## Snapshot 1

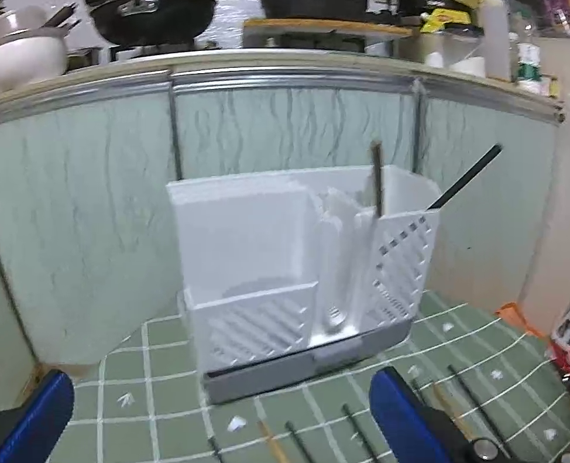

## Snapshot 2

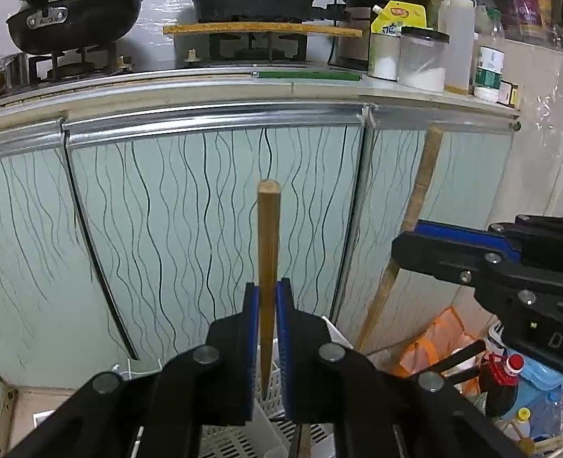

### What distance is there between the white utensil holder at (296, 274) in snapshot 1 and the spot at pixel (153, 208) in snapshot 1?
The white utensil holder at (296, 274) in snapshot 1 and the spot at pixel (153, 208) in snapshot 1 are 43 centimetres apart.

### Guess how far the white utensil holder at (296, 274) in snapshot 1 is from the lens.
From the lens, the white utensil holder at (296, 274) in snapshot 1 is about 30 centimetres away.

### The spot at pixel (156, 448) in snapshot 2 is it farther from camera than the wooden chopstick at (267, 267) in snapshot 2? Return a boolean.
False

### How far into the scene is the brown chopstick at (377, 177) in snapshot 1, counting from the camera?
The distance between the lens and the brown chopstick at (377, 177) in snapshot 1 is 26 centimetres.

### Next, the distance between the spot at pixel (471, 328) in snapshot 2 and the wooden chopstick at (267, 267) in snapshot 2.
Measured point to point, the spot at pixel (471, 328) in snapshot 2 and the wooden chopstick at (267, 267) in snapshot 2 are 93 centimetres apart.

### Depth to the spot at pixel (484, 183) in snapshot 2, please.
Looking through the camera, the spot at pixel (484, 183) in snapshot 2 is about 62 centimetres away.

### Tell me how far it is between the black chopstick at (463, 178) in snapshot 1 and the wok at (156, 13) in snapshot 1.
From the black chopstick at (463, 178) in snapshot 1 to the wok at (156, 13) in snapshot 1 it is 71 centimetres.

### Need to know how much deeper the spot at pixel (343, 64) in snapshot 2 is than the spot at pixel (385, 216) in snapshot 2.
The spot at pixel (343, 64) in snapshot 2 is more remote from the camera than the spot at pixel (385, 216) in snapshot 2 by 24 centimetres.

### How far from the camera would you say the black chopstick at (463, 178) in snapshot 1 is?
The scene depth at the black chopstick at (463, 178) in snapshot 1 is 30 centimetres.

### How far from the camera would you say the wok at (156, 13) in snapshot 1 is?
The wok at (156, 13) in snapshot 1 has a depth from the camera of 66 centimetres.

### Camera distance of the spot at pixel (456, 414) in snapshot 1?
The photo places the spot at pixel (456, 414) in snapshot 1 at a depth of 29 centimetres.

